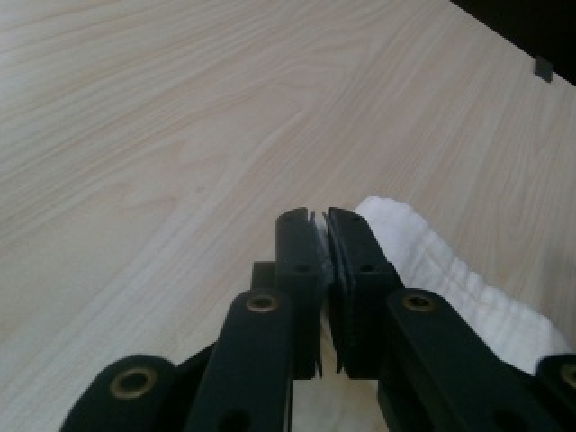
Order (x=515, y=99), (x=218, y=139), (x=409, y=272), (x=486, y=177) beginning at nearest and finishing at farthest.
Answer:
(x=409, y=272) < (x=218, y=139) < (x=486, y=177) < (x=515, y=99)

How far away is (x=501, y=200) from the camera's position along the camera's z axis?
275mm

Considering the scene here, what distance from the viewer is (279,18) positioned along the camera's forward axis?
305mm

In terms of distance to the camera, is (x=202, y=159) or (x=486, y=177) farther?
(x=486, y=177)

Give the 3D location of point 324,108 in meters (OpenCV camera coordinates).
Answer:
(0.024, -0.072, 0.263)

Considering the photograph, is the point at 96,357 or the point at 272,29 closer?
the point at 96,357

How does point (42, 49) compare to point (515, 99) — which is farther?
point (515, 99)

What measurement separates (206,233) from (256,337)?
12.4cm

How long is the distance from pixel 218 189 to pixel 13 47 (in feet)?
0.44

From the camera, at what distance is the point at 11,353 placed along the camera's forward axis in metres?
0.13

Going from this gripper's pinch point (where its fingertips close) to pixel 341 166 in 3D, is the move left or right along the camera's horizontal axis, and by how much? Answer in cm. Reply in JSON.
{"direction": "right", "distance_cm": 2.4}

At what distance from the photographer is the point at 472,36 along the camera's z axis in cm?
41.5

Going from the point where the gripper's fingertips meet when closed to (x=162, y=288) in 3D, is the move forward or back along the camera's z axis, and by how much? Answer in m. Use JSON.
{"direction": "forward", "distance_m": 0.048}

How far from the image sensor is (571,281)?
0.25 meters

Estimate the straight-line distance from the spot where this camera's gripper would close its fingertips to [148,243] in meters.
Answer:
0.09

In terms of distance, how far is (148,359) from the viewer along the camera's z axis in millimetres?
62

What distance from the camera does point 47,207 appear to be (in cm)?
16.4

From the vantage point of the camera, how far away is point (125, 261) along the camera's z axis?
0.533ft

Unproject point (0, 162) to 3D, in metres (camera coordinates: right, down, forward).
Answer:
(-0.125, -0.023, 0.167)

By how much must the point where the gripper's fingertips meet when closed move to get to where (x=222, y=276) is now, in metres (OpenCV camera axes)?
(-0.037, 0.019, 0.060)

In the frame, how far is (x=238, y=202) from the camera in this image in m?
0.20

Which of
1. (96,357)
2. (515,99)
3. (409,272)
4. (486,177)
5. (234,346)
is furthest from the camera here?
(515,99)

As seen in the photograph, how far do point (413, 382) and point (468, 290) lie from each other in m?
0.16

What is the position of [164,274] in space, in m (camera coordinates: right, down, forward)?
(-0.053, 0.025, 0.165)

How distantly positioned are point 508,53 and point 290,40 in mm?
274

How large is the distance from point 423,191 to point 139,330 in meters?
0.19
